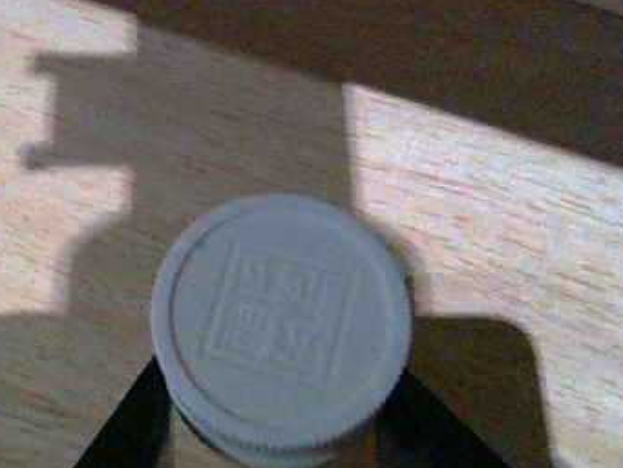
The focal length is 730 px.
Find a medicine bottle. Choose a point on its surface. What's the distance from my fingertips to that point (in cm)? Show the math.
Where the fingertips would meet: at (267, 386), depth ≈ 10.0 cm
Medicine bottle: at (282, 329), depth ≈ 8.0 cm
Ahead = object depth - fingertip depth = 8.0 - 10.0 = -2.0 cm
Right of the fingertips ≈ 0.0 cm
Down from the fingertips ≈ -1.1 cm
Distance = sqrt(ahead^2 + right^2 + down^2) = sqrt((-2.0)^2 + 0.0^2 + (-1.1)^2) = 2.3 cm
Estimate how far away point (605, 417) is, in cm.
12.7
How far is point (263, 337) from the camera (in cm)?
8.0
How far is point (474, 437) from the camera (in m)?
0.08
